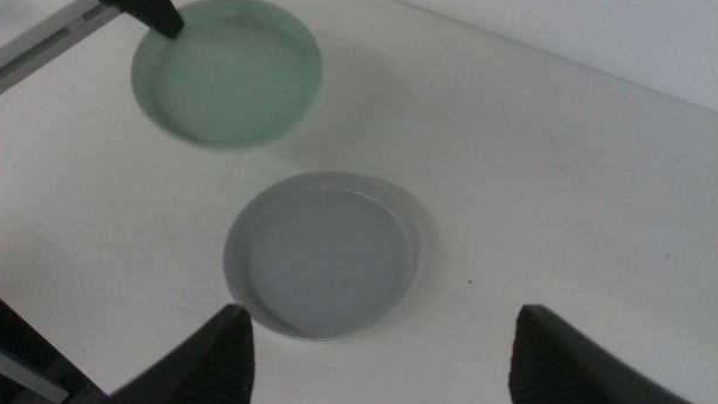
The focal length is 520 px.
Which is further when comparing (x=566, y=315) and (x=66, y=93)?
(x=66, y=93)

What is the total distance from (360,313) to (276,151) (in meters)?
0.223

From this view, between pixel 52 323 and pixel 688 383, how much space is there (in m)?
0.545

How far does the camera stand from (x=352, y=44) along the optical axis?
2.271 feet

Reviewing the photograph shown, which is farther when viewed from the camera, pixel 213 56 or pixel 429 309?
pixel 213 56

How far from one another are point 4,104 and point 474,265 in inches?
24.46

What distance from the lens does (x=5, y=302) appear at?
0.495 m

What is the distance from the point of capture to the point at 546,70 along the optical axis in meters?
0.639

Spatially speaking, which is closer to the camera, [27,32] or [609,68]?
[609,68]

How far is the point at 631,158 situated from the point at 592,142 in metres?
0.041

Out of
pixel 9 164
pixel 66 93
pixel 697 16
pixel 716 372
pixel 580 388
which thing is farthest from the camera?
pixel 66 93

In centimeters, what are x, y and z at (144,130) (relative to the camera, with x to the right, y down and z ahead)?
(-25.8, -8.6, 62.4)

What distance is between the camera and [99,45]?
2.400 feet

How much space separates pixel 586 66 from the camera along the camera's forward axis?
25.32 inches

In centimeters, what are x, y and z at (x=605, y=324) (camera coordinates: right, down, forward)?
(20.8, 10.4, 45.0)

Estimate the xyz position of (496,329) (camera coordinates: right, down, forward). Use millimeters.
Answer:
(117, 109, 452)

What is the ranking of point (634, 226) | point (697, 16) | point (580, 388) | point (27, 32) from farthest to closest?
1. point (27, 32)
2. point (697, 16)
3. point (634, 226)
4. point (580, 388)

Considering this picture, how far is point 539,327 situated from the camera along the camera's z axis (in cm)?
10.3

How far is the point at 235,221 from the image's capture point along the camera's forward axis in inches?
20.01

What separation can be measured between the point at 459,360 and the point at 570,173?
0.781 ft

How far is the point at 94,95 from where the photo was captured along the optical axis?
66.8cm

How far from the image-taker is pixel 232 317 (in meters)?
0.104

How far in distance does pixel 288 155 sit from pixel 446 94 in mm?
201
